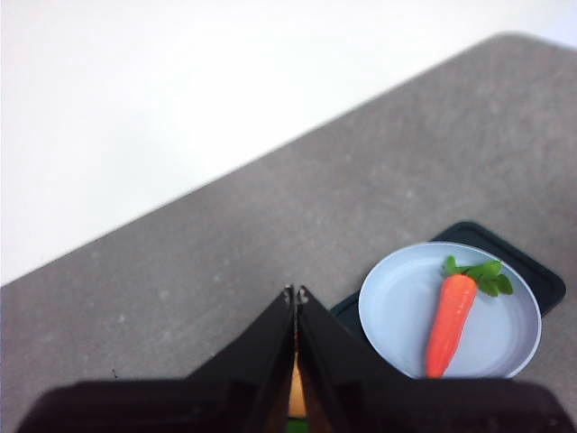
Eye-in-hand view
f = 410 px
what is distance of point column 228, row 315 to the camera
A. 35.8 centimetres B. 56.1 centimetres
B
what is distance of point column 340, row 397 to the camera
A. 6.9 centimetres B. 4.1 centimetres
A
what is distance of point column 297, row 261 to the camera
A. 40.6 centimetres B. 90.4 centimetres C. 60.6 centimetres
C
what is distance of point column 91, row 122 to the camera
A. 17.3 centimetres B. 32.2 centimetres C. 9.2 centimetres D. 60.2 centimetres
D
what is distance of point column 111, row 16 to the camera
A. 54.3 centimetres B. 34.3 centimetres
A
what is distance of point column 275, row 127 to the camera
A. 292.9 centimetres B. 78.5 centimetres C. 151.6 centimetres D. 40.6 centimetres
B
